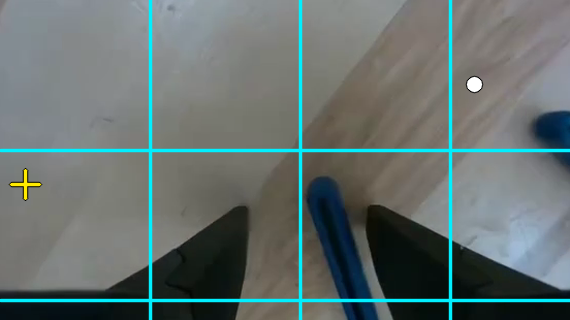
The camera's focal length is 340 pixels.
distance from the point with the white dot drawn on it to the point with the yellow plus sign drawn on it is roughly 5.7 in
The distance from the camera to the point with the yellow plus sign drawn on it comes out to 4.1 in.
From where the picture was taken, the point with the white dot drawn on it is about 4.1 in away.
